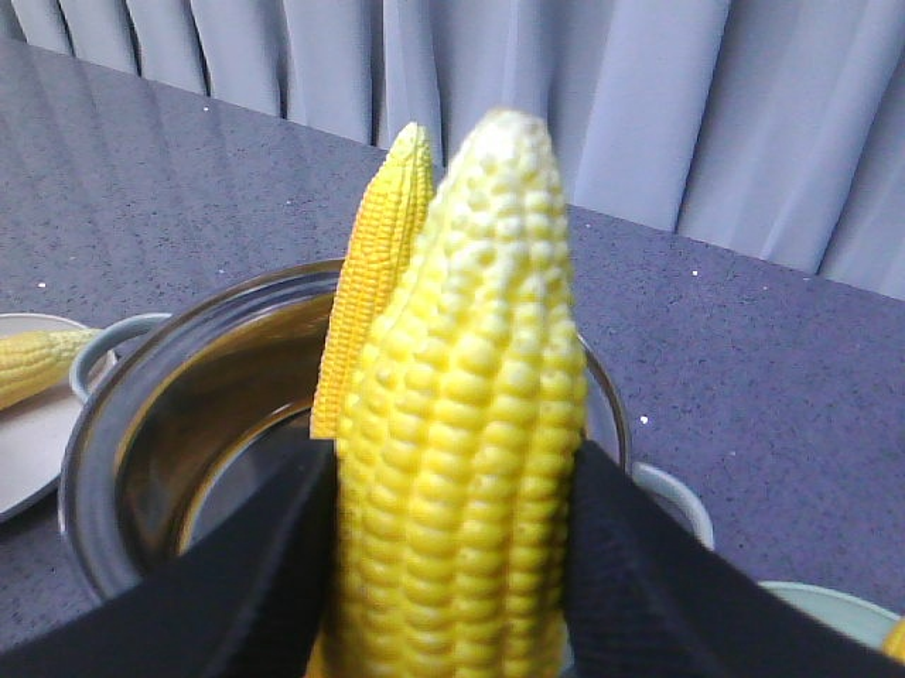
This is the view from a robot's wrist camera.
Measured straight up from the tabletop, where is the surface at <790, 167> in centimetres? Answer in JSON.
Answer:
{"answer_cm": 8.4}
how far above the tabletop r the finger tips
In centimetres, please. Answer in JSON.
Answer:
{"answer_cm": 26.2}
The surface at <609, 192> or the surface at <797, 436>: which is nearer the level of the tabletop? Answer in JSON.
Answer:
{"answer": "surface at <797, 436>"}
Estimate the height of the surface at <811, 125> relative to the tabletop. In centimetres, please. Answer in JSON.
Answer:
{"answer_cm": 12.2}
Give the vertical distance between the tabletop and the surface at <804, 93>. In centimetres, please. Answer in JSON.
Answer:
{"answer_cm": 14.2}
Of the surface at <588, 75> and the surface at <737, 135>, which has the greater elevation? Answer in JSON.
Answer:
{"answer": "surface at <588, 75>"}
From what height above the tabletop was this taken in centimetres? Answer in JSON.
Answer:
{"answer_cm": 36.3}
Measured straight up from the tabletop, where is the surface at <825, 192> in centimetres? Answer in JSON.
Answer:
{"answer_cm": 7.8}
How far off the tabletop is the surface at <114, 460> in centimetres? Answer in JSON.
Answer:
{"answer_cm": 12.2}
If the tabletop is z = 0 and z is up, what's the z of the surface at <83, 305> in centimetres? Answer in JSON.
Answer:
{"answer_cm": 0.0}
